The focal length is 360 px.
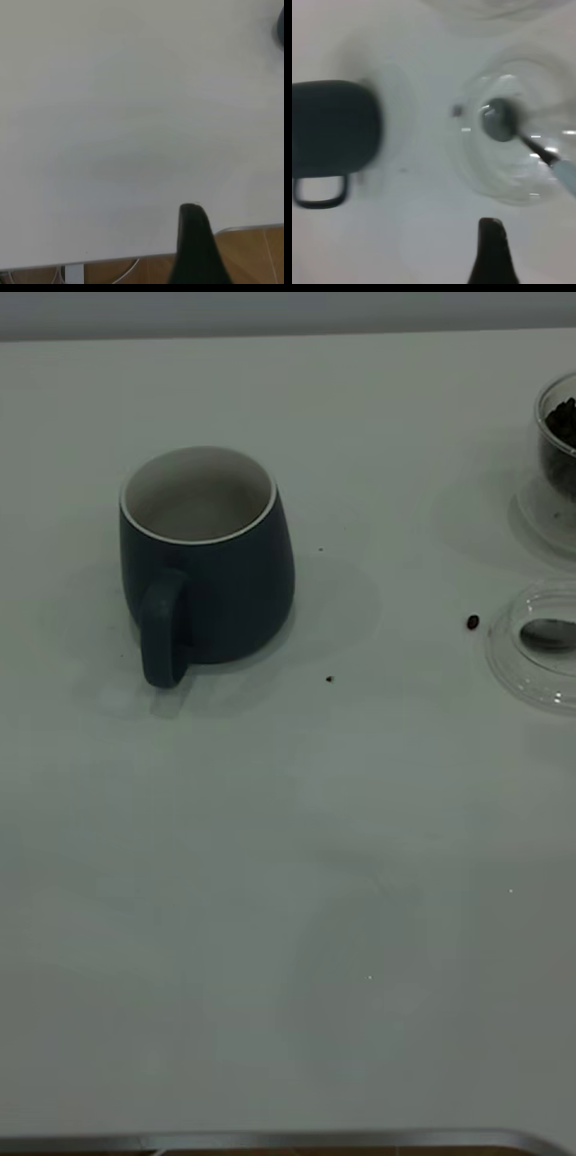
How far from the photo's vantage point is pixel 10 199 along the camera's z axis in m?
0.455

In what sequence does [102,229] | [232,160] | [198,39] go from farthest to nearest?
[198,39] → [232,160] → [102,229]

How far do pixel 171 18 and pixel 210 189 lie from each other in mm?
293

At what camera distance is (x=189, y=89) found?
53.2 centimetres

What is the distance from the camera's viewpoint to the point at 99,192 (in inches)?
18.09

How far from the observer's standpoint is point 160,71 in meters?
0.546

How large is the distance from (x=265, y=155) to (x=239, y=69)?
14.1 centimetres

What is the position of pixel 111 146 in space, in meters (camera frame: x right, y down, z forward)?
(-0.042, 0.006, 0.489)

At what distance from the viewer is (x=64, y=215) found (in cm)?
44.6

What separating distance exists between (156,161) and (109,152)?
64 millimetres

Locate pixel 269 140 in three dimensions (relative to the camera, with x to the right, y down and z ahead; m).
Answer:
(0.170, -0.002, 0.494)

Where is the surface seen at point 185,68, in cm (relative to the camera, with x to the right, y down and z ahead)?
(6.5, -11.1, 54.8)

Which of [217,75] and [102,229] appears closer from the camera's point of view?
[102,229]

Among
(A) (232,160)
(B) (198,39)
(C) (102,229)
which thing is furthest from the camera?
(B) (198,39)

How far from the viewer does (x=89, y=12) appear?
0.599 m

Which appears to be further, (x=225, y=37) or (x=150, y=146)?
(x=225, y=37)

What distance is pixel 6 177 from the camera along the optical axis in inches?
18.44

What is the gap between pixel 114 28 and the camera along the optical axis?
1.915 feet

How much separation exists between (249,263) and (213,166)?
3.294ft

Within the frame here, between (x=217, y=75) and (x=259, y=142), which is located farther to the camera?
(x=217, y=75)

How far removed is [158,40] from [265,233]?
1.059m

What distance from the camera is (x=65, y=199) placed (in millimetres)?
455

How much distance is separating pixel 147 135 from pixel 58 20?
0.255 meters
